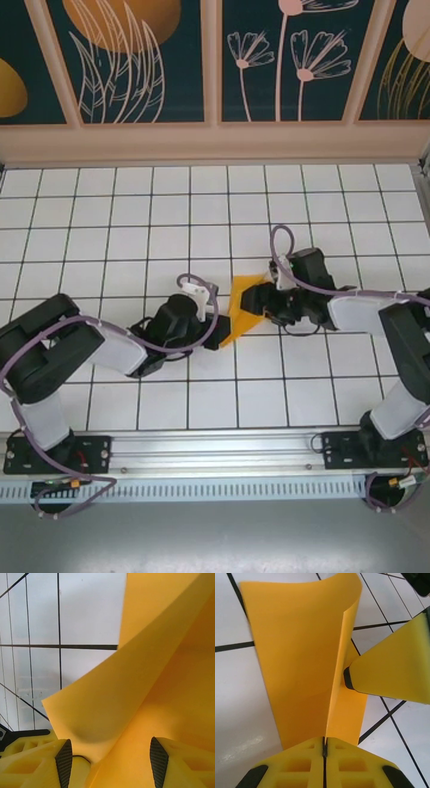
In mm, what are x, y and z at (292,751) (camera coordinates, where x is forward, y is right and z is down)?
(75, -13, 30)

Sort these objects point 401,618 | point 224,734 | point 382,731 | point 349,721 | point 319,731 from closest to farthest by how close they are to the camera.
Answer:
point 224,734 < point 319,731 < point 349,721 < point 382,731 < point 401,618

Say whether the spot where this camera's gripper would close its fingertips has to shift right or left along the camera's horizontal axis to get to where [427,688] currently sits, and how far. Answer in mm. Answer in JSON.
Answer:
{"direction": "right", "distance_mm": 37}

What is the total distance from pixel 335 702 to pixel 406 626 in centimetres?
8.7

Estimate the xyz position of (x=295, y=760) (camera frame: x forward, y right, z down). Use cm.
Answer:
(7.1, -1.1, 3.2)

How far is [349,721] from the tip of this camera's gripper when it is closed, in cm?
5.5

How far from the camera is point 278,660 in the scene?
0.129 metres

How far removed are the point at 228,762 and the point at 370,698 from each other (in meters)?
0.129

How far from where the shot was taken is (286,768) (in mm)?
70

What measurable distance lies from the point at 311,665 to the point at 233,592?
0.255 feet

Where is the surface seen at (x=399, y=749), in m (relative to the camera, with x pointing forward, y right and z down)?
(0.171, 0.075, 0.067)

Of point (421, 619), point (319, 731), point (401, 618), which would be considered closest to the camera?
point (421, 619)

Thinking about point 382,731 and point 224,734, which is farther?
point 382,731

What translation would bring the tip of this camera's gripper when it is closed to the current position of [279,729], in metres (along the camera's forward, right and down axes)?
(0.018, -0.029, -0.003)

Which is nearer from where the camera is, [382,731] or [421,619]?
[421,619]

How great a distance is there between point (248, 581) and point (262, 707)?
0.335ft

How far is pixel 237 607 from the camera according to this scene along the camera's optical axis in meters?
0.127

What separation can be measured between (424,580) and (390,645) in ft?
0.320

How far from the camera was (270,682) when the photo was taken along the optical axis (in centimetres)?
12.0

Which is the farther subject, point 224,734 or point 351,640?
point 351,640

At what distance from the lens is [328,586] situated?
0.188m

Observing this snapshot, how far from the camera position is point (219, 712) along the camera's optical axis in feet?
0.318

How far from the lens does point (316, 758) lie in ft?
0.227

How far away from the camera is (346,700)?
15.0 centimetres

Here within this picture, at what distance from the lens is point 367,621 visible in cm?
22.5

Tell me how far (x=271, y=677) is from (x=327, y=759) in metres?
0.072

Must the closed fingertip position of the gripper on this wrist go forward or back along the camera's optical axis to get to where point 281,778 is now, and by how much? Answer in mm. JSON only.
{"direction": "back", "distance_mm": 36}
